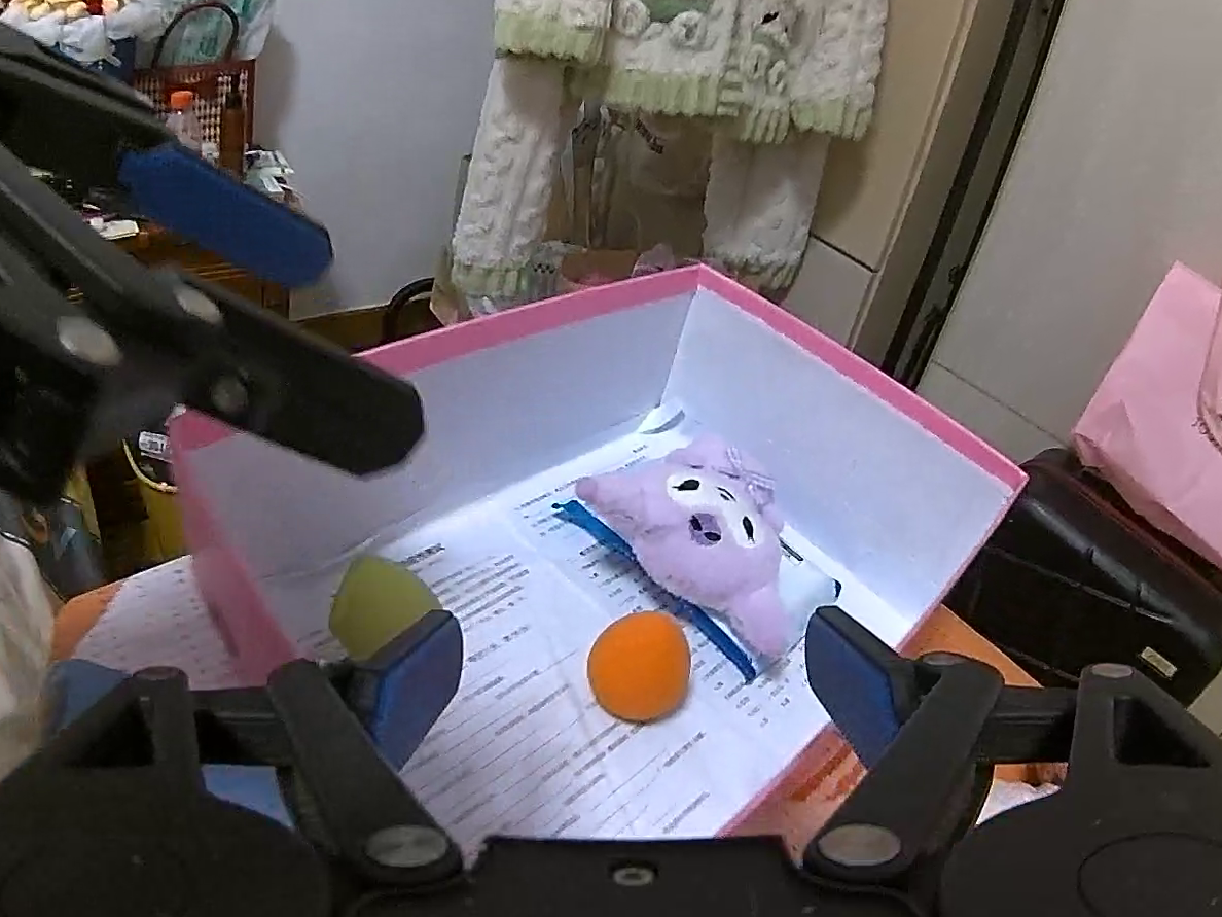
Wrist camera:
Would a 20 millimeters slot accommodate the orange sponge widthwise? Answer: no
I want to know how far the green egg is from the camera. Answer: 281 millimeters
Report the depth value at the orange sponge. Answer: 287 millimeters
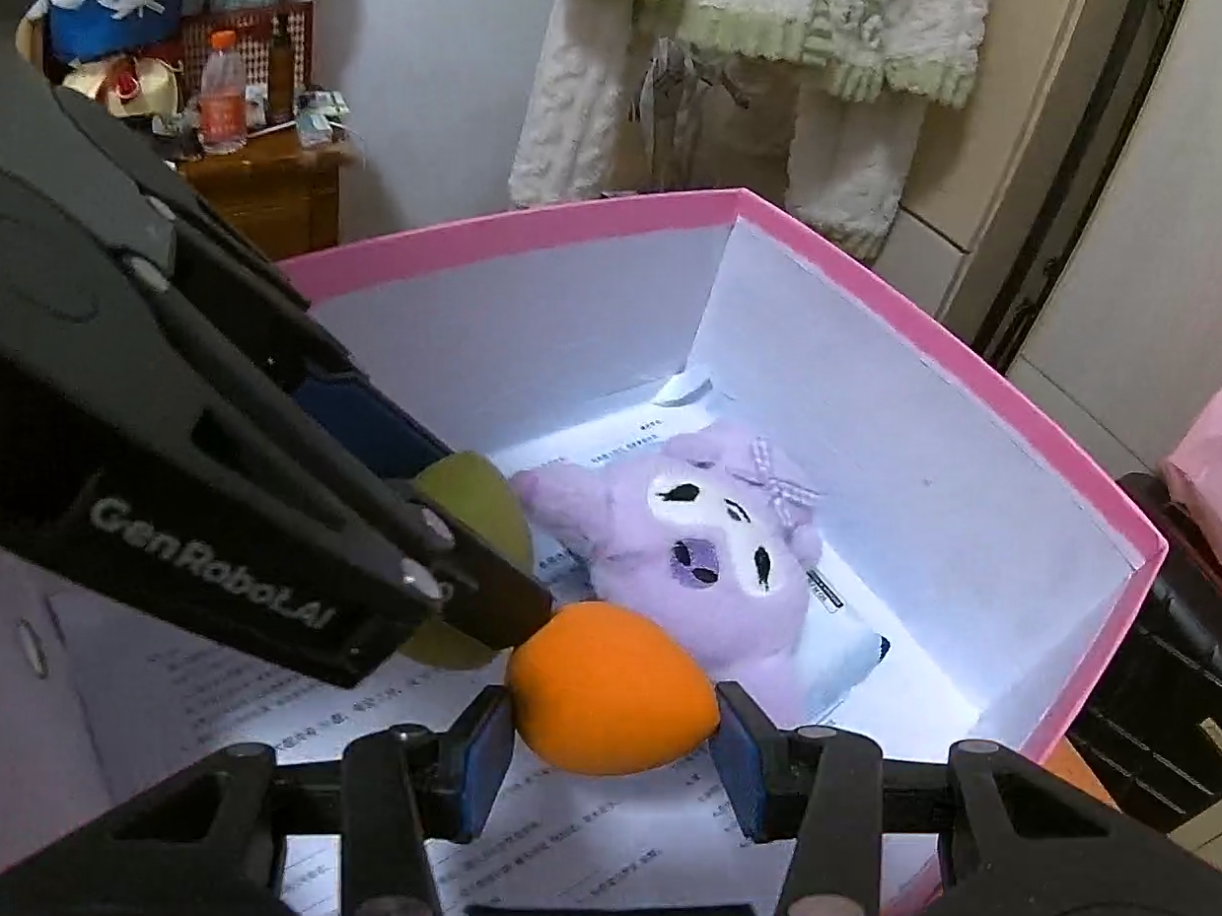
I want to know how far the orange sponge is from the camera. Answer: 136 millimeters
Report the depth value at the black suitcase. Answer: 543 millimeters
